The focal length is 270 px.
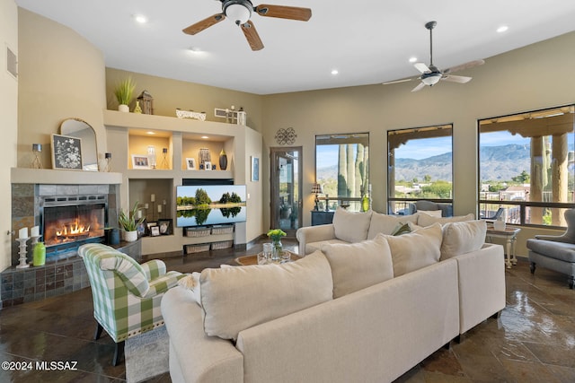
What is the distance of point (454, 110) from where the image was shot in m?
5.54

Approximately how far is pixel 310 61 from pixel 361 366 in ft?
16.1

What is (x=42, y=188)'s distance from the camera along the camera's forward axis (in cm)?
354

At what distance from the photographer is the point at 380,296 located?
1.65 metres

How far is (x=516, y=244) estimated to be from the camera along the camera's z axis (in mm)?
4918

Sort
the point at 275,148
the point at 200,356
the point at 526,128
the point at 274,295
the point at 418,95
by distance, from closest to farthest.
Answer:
the point at 200,356 → the point at 274,295 → the point at 526,128 → the point at 418,95 → the point at 275,148

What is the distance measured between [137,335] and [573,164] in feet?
21.4

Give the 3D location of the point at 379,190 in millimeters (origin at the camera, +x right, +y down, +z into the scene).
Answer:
(2148, -21, 6340)

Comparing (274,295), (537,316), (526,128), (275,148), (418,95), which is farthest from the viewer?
(275,148)

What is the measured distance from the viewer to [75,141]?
13.3 feet

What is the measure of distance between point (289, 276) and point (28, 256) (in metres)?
3.80

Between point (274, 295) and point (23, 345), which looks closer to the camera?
point (274, 295)

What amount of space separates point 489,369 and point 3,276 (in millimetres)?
4772

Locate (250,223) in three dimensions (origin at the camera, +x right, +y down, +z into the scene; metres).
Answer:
(-0.85, 0.74, 6.23)

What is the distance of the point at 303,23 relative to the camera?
3.83 metres

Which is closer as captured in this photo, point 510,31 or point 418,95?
point 510,31

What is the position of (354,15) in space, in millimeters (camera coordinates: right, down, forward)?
(902, -2373, 3662)

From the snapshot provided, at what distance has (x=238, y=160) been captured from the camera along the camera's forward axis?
5855 mm

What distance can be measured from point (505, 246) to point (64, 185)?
24.1ft

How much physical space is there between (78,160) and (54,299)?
1979 millimetres

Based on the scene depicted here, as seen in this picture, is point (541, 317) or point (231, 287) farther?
point (541, 317)

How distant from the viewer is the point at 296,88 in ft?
21.4

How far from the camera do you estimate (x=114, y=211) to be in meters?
4.61
